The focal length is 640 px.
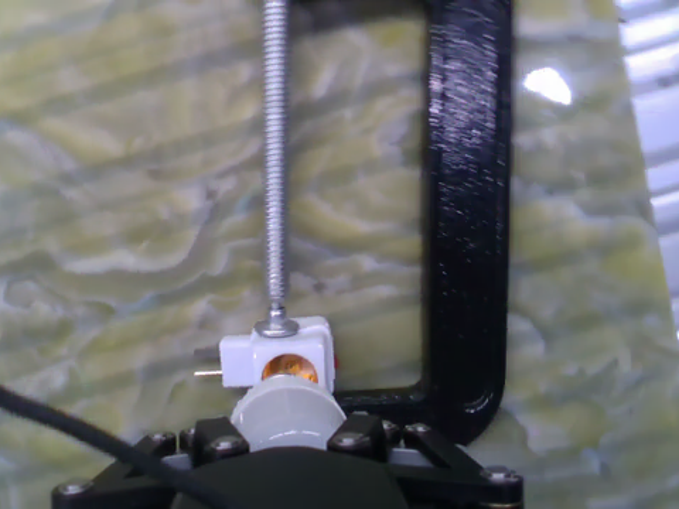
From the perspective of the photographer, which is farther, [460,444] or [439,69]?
[460,444]

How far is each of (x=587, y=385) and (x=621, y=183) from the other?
0.383 feet

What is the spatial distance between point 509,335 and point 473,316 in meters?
0.032

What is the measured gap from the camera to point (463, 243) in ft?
1.150

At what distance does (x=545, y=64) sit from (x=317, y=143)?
0.128m

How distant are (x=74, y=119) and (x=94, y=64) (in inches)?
1.27

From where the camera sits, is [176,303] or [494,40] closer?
[494,40]

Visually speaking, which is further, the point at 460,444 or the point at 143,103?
the point at 460,444

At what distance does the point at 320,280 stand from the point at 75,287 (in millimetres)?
142

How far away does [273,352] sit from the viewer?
0.333 m

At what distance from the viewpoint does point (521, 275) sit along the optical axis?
368mm

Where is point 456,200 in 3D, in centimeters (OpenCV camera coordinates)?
(6.2, -2.9, 34.6)

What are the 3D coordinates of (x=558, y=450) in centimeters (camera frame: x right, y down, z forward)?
(12.8, 11.5, 38.7)

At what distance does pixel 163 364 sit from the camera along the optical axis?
373 mm

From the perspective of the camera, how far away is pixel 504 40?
33.4 centimetres

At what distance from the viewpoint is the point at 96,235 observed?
0.359 m

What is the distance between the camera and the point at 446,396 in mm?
365

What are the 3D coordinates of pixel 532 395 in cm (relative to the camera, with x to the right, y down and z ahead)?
(11.2, 8.2, 38.1)

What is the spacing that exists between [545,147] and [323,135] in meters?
0.121

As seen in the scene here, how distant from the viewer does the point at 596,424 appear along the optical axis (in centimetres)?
38.5

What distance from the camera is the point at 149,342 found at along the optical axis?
371 millimetres
